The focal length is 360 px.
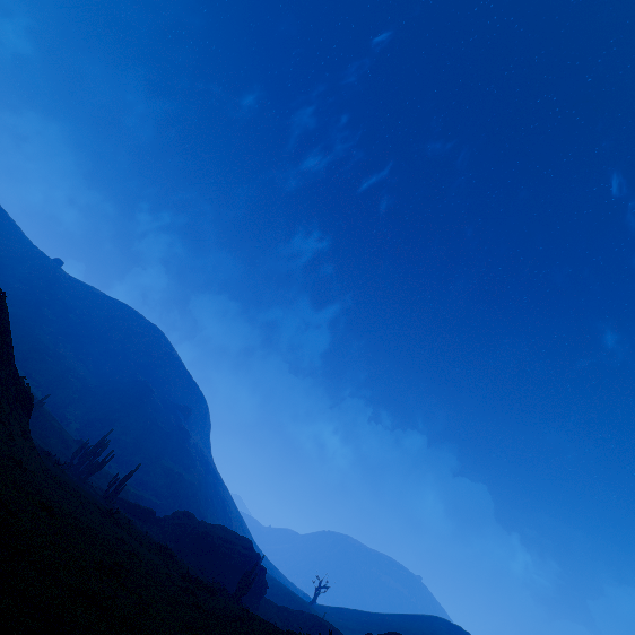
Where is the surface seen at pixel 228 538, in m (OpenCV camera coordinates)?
(-10.21, 25.62, 43.91)

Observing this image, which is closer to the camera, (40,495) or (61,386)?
(40,495)

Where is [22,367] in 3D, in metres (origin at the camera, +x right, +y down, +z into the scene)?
(-55.54, 9.22, 71.04)

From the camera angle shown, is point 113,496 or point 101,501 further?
point 113,496

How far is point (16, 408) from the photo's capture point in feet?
58.4

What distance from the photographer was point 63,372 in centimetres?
8003

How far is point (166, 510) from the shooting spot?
6971 centimetres

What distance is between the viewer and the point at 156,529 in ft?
139

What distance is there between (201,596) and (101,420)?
73.5 meters

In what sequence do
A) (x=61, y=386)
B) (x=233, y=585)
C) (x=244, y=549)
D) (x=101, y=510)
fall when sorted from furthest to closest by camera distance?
1. (x=61, y=386)
2. (x=244, y=549)
3. (x=233, y=585)
4. (x=101, y=510)

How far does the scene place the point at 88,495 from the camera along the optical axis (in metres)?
26.5

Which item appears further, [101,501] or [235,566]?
[235,566]

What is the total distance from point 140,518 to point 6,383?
31447 mm

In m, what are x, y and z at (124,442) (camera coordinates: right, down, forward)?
(-39.11, 25.22, 76.77)

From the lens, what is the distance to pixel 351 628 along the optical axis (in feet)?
246

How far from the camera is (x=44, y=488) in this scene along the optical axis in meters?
14.0

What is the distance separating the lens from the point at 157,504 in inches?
2719

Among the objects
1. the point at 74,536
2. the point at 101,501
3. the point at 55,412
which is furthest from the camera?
the point at 55,412

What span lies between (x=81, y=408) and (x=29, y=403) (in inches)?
2604

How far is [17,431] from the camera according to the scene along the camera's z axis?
16302mm

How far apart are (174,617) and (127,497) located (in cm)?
5572

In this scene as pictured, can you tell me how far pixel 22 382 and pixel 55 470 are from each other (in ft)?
28.1

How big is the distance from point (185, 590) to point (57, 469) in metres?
19.5
